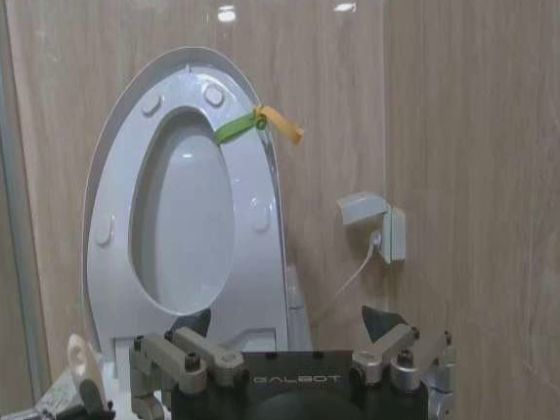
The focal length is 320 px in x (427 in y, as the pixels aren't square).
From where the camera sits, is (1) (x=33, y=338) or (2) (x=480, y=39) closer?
(2) (x=480, y=39)

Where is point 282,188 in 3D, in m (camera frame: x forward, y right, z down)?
(0.915, 0.008, -0.047)

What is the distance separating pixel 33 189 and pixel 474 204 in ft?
3.709

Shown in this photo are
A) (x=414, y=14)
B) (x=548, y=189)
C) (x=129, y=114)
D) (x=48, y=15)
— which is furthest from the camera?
(x=48, y=15)

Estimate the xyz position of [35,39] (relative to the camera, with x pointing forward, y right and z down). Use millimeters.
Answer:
(894, -696, -364)

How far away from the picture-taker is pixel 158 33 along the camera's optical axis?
888 millimetres

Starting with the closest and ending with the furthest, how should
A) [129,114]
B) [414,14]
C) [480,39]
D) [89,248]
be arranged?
1. [480,39]
2. [89,248]
3. [129,114]
4. [414,14]

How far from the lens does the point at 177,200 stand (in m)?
0.647

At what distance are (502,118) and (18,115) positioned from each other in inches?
46.08

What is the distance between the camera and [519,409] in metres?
0.417

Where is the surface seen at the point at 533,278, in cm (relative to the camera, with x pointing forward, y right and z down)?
(38.4, 30.7, 6.3)

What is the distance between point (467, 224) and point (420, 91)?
25.8cm

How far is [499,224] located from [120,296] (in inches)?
24.63

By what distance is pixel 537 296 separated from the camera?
1.239 feet

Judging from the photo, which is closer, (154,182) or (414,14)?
(154,182)

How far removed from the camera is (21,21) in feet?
2.928

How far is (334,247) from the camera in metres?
0.911

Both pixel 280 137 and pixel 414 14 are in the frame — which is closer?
pixel 414 14

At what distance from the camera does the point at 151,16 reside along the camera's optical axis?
34.78 inches

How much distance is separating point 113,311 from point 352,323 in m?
0.622

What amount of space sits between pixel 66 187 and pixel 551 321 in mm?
1111

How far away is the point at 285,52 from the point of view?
895 mm

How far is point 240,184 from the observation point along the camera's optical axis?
587mm
